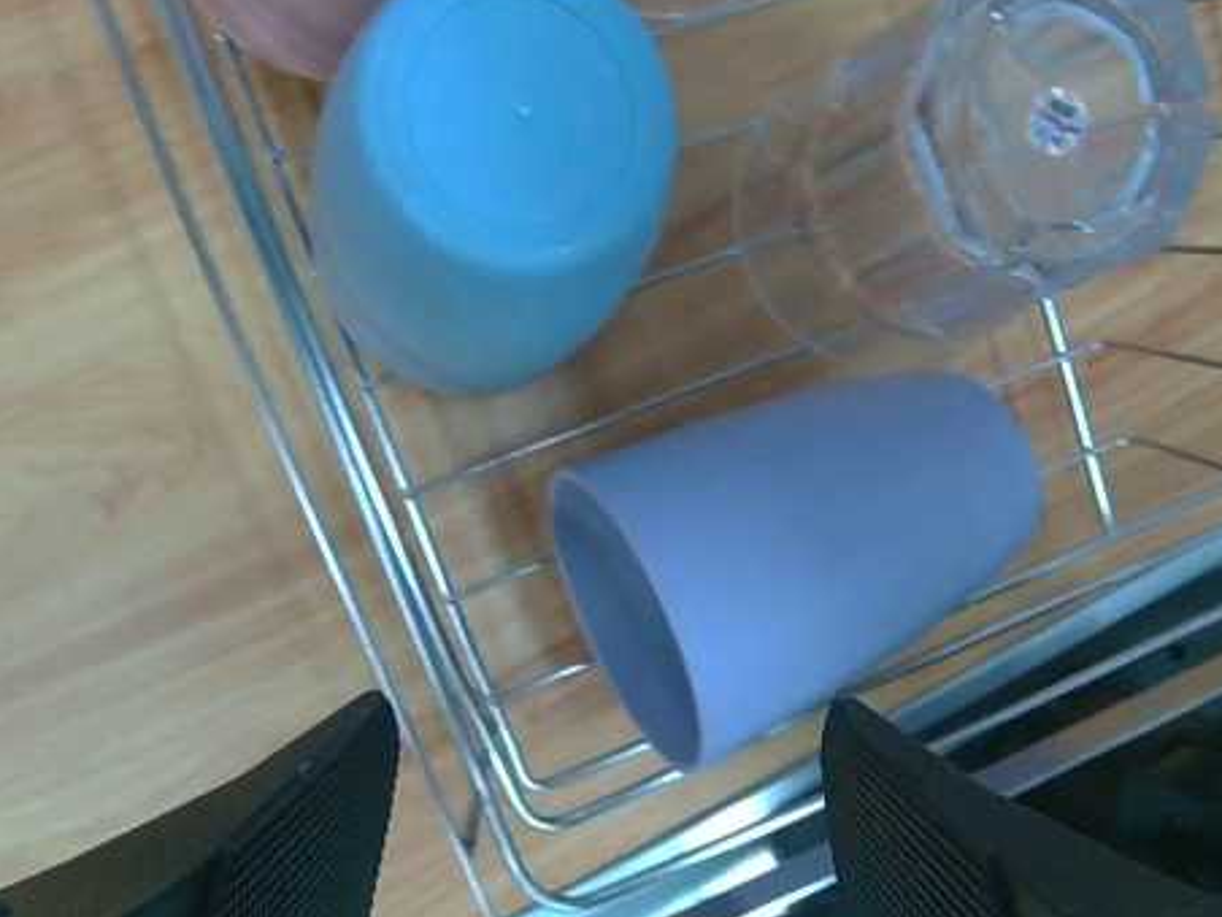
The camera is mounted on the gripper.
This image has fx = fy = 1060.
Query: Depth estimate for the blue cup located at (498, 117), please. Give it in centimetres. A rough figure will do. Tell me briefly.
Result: The distance from the camera to the blue cup located at (498, 117) is 17 centimetres.
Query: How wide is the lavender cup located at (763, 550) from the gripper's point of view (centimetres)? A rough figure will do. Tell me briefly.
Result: The span of the lavender cup located at (763, 550) from edge to edge is 7 centimetres.
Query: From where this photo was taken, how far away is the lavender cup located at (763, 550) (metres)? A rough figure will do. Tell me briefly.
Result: From the viewpoint of this photo, the lavender cup located at (763, 550) is 0.22 metres away.
